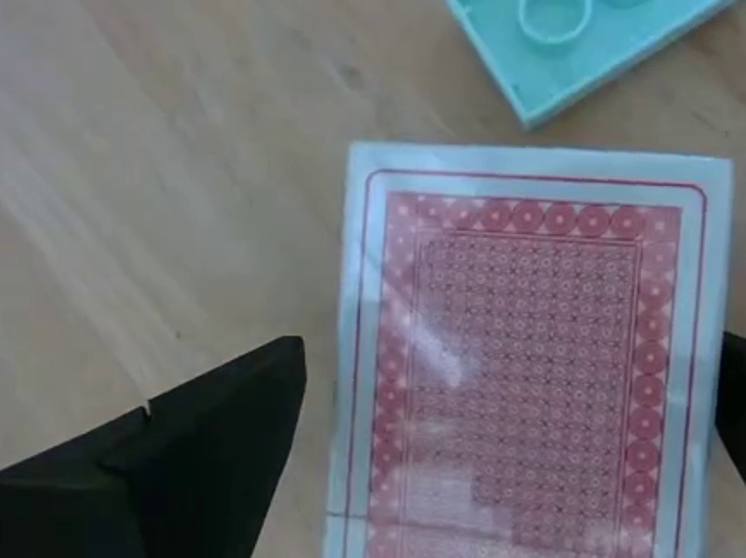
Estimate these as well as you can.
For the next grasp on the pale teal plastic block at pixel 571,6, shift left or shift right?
right
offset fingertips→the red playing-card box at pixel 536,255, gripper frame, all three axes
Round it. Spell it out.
right zero centimetres, up two centimetres, back one centimetre
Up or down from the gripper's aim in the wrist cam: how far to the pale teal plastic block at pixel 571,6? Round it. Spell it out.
up six centimetres
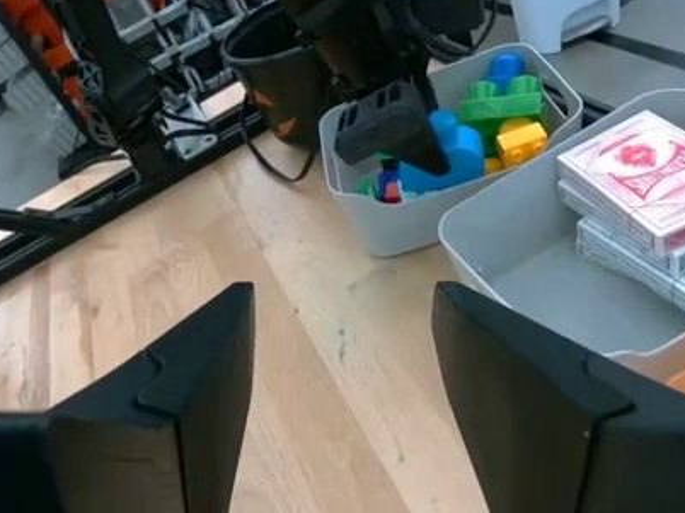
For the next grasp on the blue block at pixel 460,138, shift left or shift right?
right
